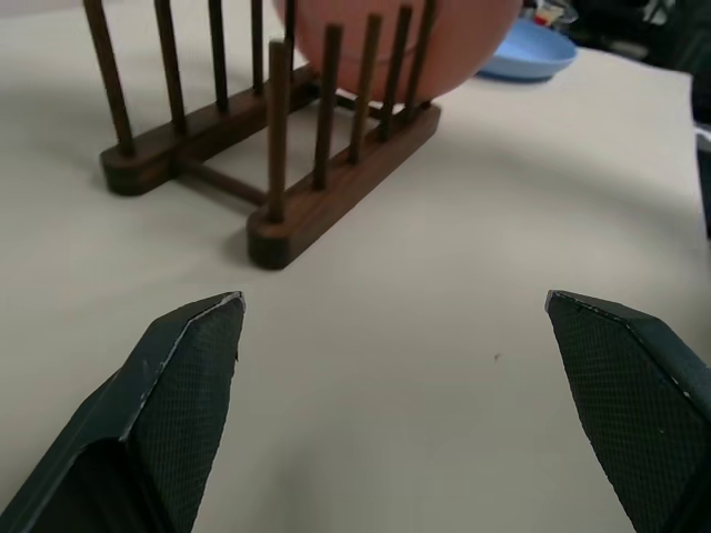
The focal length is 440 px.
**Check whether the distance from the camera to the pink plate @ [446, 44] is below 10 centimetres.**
no

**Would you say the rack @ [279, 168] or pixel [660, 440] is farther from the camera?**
the rack @ [279, 168]

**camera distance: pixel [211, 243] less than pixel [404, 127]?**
yes

